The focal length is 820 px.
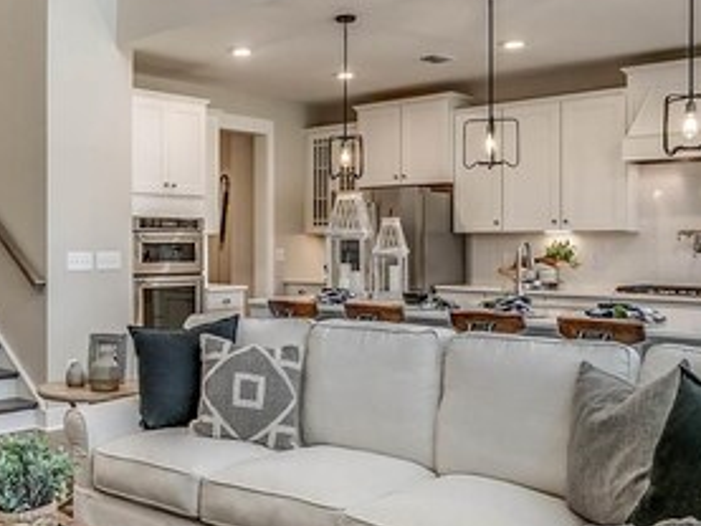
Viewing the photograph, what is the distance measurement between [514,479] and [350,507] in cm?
58

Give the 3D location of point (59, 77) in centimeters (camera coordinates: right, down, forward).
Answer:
(-201, -129, 538)

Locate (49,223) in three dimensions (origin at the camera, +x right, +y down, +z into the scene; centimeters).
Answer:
(-207, -27, 537)

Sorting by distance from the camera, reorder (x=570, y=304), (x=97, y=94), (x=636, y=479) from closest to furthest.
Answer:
(x=636, y=479) → (x=97, y=94) → (x=570, y=304)

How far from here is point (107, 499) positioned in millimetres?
3188

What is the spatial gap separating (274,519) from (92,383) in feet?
4.46

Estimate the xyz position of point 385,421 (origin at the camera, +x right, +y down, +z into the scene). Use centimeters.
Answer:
(11, 57, 314)

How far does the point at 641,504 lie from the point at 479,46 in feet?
16.1

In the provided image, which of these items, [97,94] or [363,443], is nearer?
[363,443]

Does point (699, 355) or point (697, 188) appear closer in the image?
point (699, 355)

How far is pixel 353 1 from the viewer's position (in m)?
5.07

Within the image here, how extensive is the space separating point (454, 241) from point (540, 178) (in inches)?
38.0

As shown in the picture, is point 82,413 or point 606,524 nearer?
point 606,524

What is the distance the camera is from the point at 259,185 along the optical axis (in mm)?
8558

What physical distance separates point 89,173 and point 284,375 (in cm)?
306

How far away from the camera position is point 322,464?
9.59ft

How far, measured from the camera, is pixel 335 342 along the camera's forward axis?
333cm

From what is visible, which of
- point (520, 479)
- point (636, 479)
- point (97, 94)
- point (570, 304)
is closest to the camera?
point (636, 479)

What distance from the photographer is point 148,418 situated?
3413 millimetres

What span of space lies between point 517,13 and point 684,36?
1521 mm

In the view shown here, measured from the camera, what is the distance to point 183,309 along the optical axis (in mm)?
6597

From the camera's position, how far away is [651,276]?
23.7 ft

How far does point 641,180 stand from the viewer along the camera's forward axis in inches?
284
